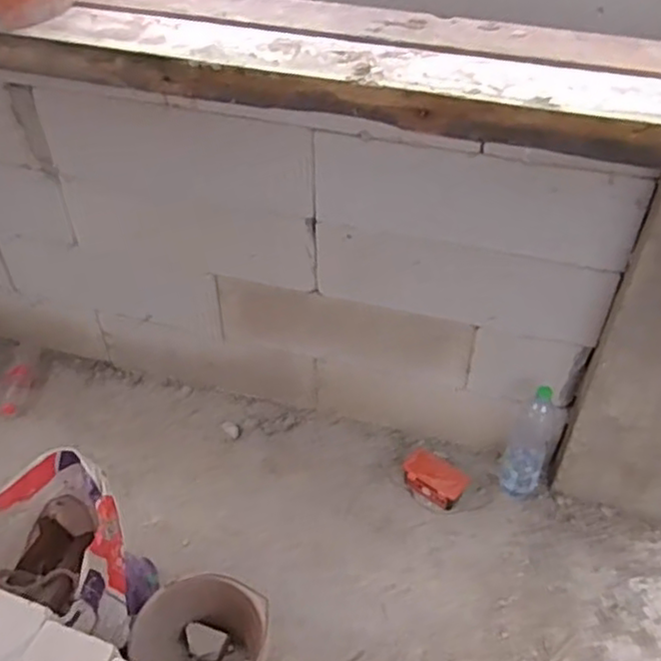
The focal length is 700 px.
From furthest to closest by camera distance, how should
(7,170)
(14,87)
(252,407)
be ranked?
(252,407) → (7,170) → (14,87)

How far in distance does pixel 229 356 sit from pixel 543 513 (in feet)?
2.805

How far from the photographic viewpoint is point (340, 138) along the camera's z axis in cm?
126.3

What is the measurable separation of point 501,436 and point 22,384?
1283 millimetres

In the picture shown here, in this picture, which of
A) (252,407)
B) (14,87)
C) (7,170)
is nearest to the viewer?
(14,87)

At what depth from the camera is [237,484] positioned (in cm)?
163.9

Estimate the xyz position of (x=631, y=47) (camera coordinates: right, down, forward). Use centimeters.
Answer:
(33.6, -31.6, 77.6)

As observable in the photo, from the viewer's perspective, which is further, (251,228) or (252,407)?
(252,407)

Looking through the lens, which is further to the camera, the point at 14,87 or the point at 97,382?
the point at 97,382

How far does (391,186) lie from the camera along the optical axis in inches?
50.71

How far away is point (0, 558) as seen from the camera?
1232 millimetres

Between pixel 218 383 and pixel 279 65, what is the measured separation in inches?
48.31

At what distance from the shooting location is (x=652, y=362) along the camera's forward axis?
132.9cm

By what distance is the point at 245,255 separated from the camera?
1.555 meters

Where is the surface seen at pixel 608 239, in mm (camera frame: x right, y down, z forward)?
(507, -166, 1267)

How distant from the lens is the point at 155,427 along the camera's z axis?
175.1cm

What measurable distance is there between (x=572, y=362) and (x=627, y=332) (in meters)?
0.176

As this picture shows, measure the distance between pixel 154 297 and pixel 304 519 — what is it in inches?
25.66

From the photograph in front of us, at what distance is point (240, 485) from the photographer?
64.44 inches

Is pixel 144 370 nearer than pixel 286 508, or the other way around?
pixel 286 508

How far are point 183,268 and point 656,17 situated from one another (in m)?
1.079

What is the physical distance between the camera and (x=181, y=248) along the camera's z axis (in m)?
1.603

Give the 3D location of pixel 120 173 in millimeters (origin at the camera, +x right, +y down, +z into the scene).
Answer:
(-455, -340, 1504)
